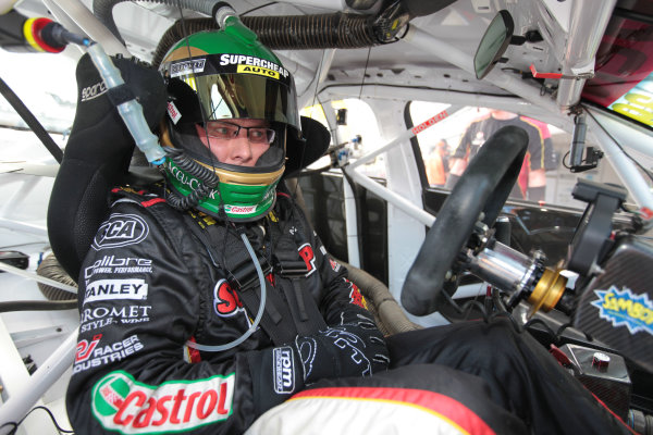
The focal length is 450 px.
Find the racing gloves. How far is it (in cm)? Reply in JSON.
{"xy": [317, 360], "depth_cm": 59.3}
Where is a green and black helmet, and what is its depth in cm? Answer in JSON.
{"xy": [228, 96], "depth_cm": 67.5}
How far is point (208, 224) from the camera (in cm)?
68.8
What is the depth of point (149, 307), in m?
0.557
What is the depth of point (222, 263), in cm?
66.4
